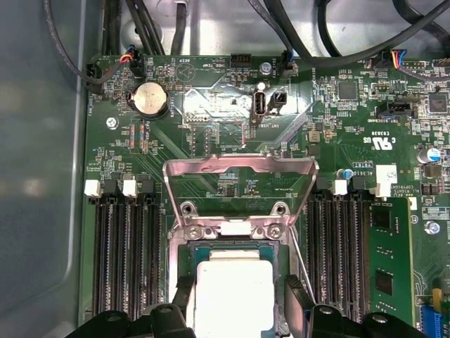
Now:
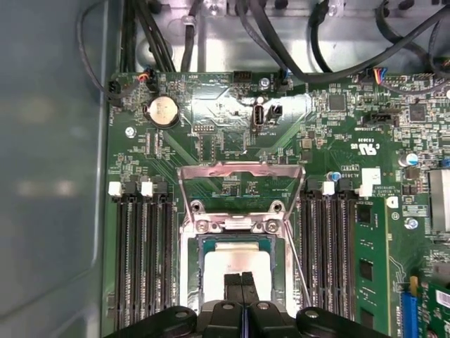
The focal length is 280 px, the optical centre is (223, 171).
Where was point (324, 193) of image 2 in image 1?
[335, 193]
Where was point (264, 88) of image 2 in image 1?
[266, 74]
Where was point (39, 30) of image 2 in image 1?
out of view
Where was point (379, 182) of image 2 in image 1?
[395, 181]
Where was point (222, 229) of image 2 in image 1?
[217, 234]
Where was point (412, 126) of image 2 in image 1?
[432, 117]
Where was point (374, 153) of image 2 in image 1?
[390, 147]
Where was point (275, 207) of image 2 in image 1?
[279, 209]
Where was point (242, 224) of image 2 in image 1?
[240, 229]
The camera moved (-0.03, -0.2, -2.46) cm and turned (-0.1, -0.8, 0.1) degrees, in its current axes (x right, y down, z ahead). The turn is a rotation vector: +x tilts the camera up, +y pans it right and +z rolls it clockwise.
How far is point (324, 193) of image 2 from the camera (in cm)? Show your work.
Same point in image 1: (335, 193)
Lens distortion: small
Corrected for the turn = (335, 193) rotated by (0.1, 0.8, -0.1) degrees = (340, 192)
Disparity in x = 340 - 324 = 16 px
Pixels from centre = 340 - 223 = 117 px
Depth = (focal length * move right - pixels from centre * move ahead) / disparity = (280 * (-0.03) - 117 * (-2.46)) / 16 = (-8.4 - (-287.82)) / 16 = 279.42 / 16 = 17.5 cm
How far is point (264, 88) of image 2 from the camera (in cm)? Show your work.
Same point in image 1: (266, 74)
Lens distortion: small
Corrected for the turn = (266, 74) rotated by (0.1, 0.8, -0.1) degrees = (270, 73)
Disparity in y = 73 - 88 = -15 px
Pixels from centre = 73 - 171 = -98 px
Depth = (focal length * move down - pixels from centre * move ahead) / disparity = (280 * (-0.2) - (-98) * (-2.46)) / (-15) = (-56 - 241.08) / (-15) = -297.08 / (-15) = 19.8 cm
